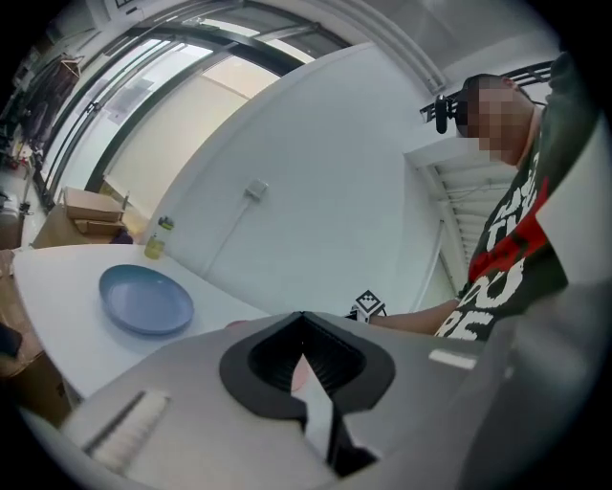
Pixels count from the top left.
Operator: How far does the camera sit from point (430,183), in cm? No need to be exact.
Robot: Somewhere near 118 centimetres.
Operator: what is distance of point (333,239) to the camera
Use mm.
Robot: Depth: 860 millimetres.
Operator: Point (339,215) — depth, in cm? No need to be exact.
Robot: Roughly 86 centimetres from the viewpoint.
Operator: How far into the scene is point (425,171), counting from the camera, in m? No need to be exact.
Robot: Looks like 1.12 metres.
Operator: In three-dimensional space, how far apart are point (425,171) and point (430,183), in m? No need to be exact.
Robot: It's about 0.16 metres.
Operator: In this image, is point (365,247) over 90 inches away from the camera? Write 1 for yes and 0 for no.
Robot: 0
